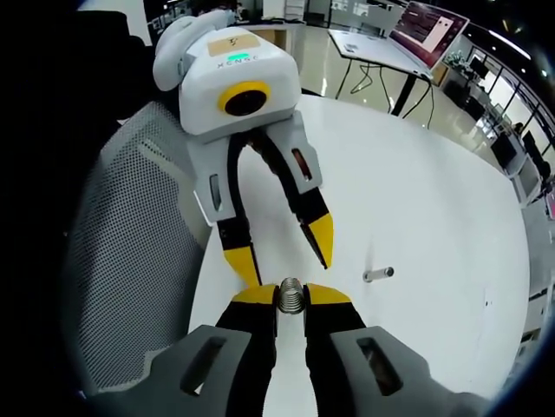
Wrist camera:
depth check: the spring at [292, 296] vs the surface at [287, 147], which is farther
the surface at [287, 147]

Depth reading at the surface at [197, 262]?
25.9 cm

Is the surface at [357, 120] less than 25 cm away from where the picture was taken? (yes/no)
no

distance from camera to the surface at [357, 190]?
28.2 cm

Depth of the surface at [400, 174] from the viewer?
30.3 cm

